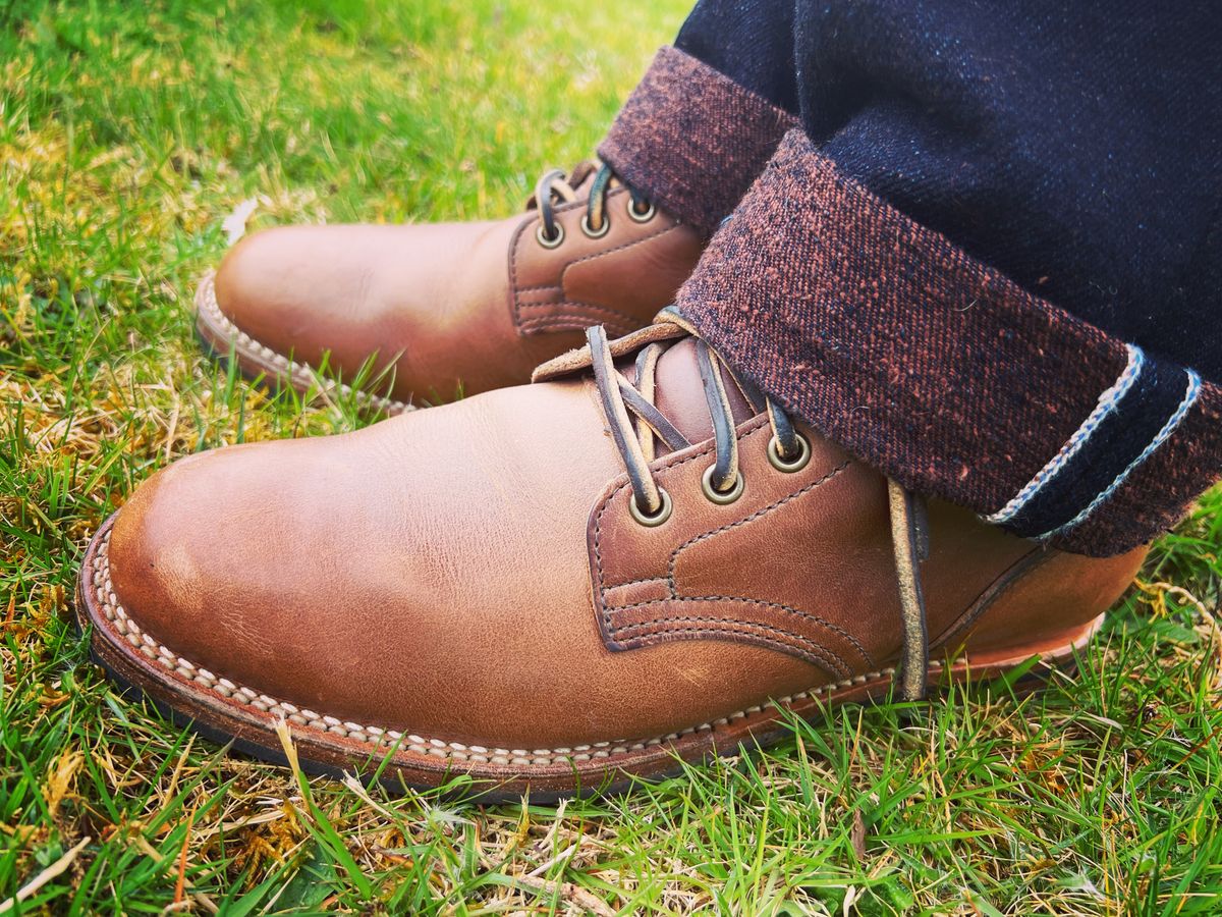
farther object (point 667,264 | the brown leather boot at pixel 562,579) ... point 667,264
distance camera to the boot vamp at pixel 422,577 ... 0.34 metres
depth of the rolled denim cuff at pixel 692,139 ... 0.45 metres
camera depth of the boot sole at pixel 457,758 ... 0.34 metres
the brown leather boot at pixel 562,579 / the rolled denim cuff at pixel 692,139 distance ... 0.19 metres
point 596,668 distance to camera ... 0.34 metres
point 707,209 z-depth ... 0.45 metres
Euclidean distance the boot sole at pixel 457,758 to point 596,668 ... 0.05 metres
